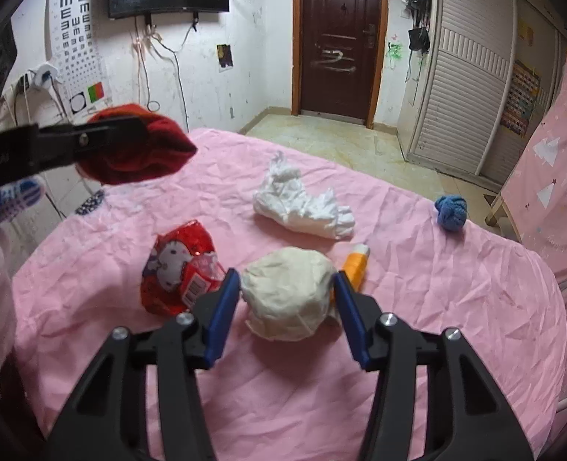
- In this picture, how far from the camera is pixel x=196, y=82? A rough figure will do. Reply in plain English.
- The distance from the camera to pixel x=196, y=82 comes out to 1130 millimetres.
- Let me know the depth of pixel x=316, y=272. A rough figure will do. Reply in plain English.
- Measured from the camera, pixel x=316, y=272 is 105 millimetres away.
- Which is farther away in this picture, pixel x=460, y=134 or pixel x=287, y=59? Reply in plain English.
- Of pixel x=460, y=134 and pixel x=287, y=59, the one with the larger depth is pixel x=287, y=59.
- Report the depth value at pixel x=372, y=125. A rough figure will do. Reply in plain English.
- From the viewpoint of this photo, pixel x=372, y=125 is 2116 millimetres away.
- How far off is pixel x=433, y=331 from whoever took this picture? A rough figure will do. Reply in plain English.
- The camera is separated from pixel x=433, y=331 by 119 millimetres.
